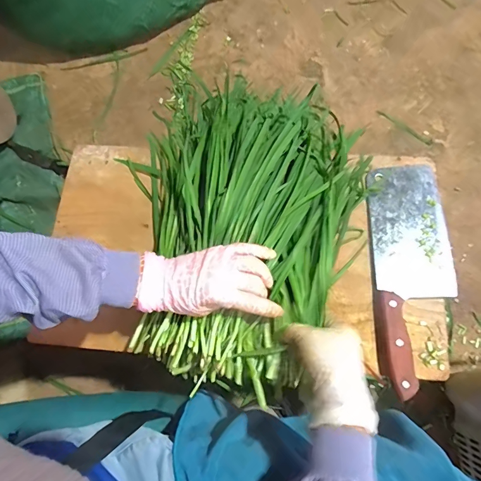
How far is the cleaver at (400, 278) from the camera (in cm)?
46.7
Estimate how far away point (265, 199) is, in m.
0.434
